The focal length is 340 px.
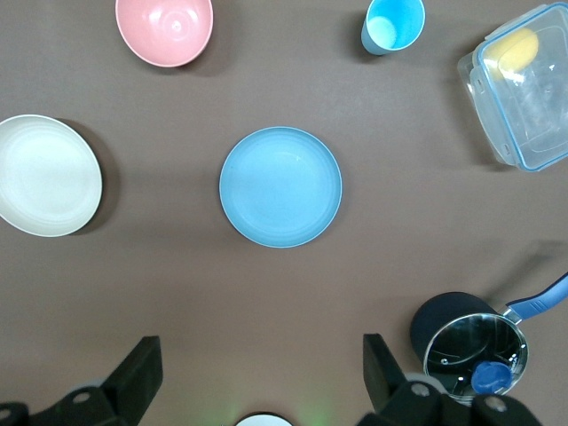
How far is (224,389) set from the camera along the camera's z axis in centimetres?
64.9

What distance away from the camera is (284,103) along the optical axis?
547mm

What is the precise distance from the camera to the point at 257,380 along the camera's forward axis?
2.118ft

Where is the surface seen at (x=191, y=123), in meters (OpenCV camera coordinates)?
(-0.153, -0.146, 0.552)

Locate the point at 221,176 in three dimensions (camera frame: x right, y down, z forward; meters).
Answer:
(-0.104, -0.062, 0.555)

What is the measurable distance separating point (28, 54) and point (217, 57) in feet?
0.962

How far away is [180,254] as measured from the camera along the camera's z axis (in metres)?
0.595

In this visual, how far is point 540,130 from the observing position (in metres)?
0.502

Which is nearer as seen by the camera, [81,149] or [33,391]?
[81,149]

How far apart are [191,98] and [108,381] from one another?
1.643ft

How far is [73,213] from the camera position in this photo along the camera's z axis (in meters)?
0.563

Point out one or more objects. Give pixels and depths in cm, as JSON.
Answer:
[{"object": "blue plate", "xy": [280, 187], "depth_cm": 56.9}]

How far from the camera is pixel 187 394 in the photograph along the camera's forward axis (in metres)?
0.652

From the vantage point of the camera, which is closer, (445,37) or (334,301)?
(445,37)

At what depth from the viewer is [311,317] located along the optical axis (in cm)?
62.1

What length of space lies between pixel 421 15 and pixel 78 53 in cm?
51.7

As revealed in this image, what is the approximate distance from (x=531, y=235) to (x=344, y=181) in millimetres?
342

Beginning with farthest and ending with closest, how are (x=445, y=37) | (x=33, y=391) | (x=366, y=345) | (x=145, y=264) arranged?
(x=33, y=391)
(x=145, y=264)
(x=445, y=37)
(x=366, y=345)
